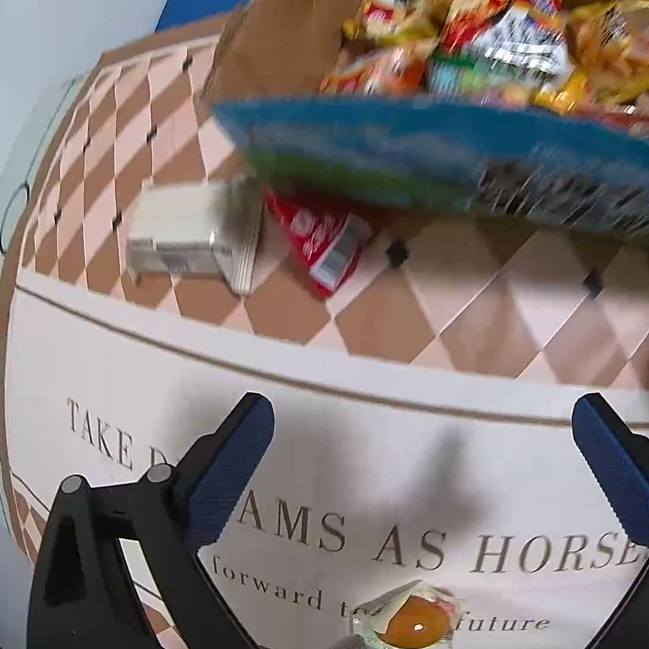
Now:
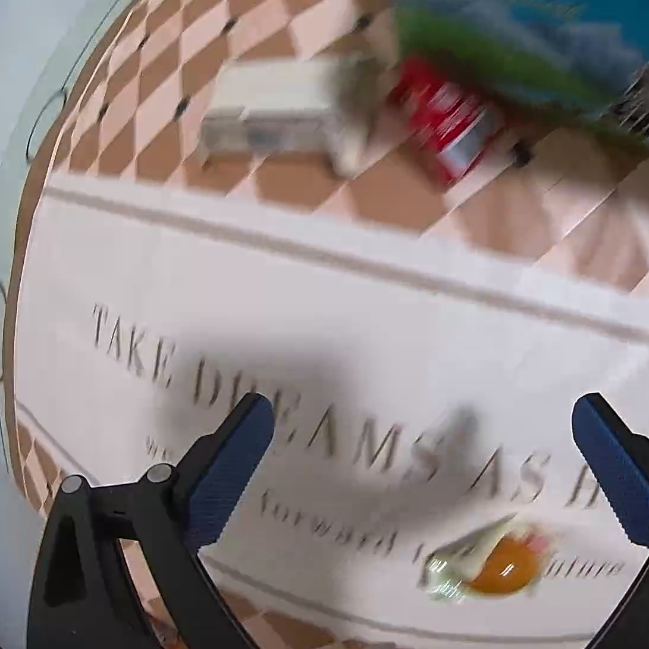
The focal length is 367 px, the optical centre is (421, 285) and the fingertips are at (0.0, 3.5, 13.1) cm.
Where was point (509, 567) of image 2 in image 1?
[418, 626]
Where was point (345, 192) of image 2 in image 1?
[243, 309]
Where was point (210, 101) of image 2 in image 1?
[131, 225]
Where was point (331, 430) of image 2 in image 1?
[255, 509]
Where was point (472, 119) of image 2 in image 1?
[332, 238]
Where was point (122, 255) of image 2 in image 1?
[84, 356]
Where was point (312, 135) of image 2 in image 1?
[208, 259]
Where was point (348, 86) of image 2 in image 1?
[233, 211]
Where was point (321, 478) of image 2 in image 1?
[254, 547]
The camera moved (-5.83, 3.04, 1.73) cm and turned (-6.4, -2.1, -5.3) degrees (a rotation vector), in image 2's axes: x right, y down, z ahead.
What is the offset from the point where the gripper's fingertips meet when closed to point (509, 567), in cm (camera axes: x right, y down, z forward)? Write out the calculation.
In image 1: (418, 626)
Lens distortion: too large to triangulate
Depth ~ 14.8 cm
Right of the camera ~ 4.7 cm
Down from the camera ~ 15.0 cm
From the fingertips = (right, down, depth) - fingertips = (4.7, 15.0, 14.8) - (0.0, 3.5, 13.1) = (4.7, 11.5, 1.7) cm
Is that point where the fingertips would close? no
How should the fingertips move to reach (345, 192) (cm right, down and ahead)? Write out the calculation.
In image 1: (243, 309)
Lens distortion: too large to triangulate
Depth ~ 18.5 cm
Right of the camera ~ -4.0 cm
Down from the camera ~ -4.9 cm
From the fingertips = (right, down, depth) - fingertips = (-4.0, -4.9, 18.5) - (0.0, 3.5, 13.1) = (-4.0, -8.4, 5.4) cm
Is that point where the fingertips would close? no
